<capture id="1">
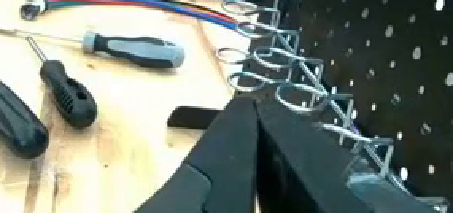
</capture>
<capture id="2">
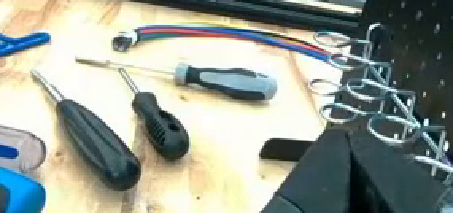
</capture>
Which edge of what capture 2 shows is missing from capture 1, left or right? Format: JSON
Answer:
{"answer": "left"}
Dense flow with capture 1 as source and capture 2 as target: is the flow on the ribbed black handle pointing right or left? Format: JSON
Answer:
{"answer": "right"}
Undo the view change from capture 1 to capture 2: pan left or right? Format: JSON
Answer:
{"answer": "right"}
